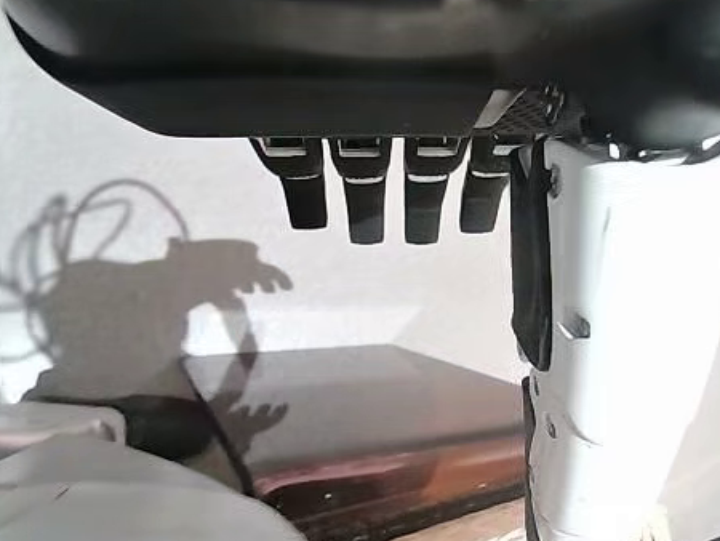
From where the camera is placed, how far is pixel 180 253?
590 mm

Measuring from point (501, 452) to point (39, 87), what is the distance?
1.838ft

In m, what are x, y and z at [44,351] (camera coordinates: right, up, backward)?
(-0.307, -0.079, -0.534)

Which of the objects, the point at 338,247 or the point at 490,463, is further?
the point at 338,247

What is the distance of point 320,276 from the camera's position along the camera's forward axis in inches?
25.47

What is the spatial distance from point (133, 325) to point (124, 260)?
70 mm

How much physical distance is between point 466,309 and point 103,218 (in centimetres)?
46.0

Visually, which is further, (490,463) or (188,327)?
(188,327)

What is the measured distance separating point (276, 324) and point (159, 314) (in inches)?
4.95

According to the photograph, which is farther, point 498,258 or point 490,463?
point 498,258

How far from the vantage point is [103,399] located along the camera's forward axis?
550mm

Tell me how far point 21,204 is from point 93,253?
7.8cm

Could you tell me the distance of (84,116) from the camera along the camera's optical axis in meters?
0.567

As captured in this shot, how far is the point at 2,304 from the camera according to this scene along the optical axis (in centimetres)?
52.5

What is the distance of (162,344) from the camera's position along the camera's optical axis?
1.888ft

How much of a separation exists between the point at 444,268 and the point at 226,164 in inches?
12.31

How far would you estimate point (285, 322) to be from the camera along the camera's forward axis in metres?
0.627

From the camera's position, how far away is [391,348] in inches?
26.68

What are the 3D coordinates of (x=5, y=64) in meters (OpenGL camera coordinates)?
(-0.349, 0.203, -0.544)

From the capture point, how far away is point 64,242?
1.803 feet

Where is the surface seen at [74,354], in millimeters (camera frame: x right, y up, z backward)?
(-284, -84, -544)
